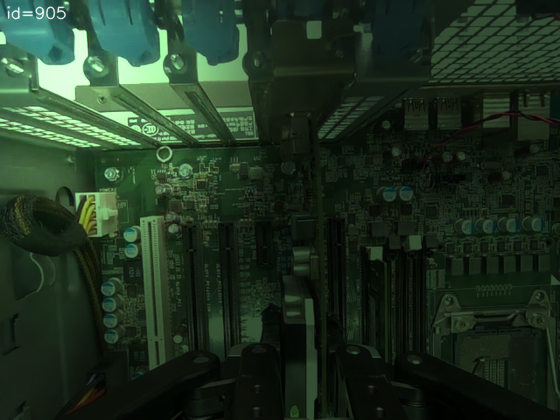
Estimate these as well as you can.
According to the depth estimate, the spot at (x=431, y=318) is 20 cm from the camera.
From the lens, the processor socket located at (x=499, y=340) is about 20 cm away.
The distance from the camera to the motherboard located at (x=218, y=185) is 20 cm.
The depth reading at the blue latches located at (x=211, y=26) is 8 cm.
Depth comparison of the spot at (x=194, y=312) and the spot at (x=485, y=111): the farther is the spot at (x=194, y=312).
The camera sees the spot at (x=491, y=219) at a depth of 20 cm.
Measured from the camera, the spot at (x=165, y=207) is 20 cm away.
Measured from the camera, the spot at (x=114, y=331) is 19 cm away.
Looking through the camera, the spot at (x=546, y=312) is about 20 cm away.
